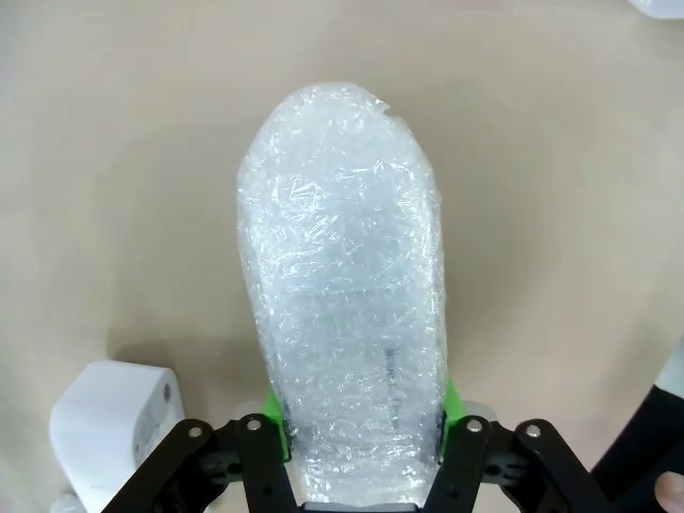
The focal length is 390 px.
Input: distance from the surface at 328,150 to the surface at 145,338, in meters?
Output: 0.156
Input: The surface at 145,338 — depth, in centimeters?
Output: 18.7
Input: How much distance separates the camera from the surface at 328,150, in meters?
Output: 0.090
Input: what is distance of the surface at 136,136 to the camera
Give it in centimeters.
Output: 15.7
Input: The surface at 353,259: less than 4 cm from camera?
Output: Nope
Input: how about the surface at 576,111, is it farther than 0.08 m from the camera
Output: Yep
